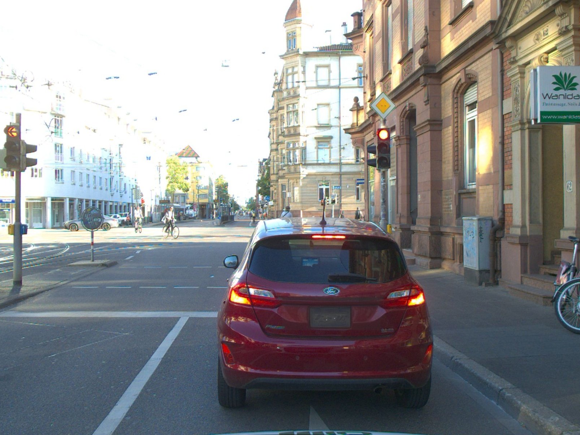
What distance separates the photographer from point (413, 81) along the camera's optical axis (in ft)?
50.6

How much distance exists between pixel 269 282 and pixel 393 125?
14.8 m

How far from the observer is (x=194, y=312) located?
9077 millimetres

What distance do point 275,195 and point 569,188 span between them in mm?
69621

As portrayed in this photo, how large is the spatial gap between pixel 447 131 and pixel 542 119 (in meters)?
6.64

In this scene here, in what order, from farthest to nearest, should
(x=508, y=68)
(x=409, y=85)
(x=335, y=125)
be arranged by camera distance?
(x=335, y=125)
(x=409, y=85)
(x=508, y=68)

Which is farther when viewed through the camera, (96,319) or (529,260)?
(529,260)

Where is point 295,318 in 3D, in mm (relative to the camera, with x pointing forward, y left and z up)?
(4170, -41, -683)

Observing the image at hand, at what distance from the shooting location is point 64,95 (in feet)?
225

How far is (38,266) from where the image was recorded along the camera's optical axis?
15985 mm

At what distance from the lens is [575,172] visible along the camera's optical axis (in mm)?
8568

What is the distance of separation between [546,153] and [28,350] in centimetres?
856

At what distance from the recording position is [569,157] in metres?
8.67

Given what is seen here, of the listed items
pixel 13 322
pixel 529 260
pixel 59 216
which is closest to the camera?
pixel 13 322

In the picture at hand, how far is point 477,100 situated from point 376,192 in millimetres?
8851

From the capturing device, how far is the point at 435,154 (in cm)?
1455

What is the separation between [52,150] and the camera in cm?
6637

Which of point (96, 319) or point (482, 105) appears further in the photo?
point (482, 105)

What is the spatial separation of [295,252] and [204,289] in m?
7.87

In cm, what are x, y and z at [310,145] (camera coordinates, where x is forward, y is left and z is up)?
(6278, -222, 734)

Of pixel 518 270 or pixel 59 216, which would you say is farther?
pixel 59 216

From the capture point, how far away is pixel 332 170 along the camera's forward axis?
206 ft

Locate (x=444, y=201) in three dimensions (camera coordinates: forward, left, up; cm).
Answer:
(1456, -385, 37)
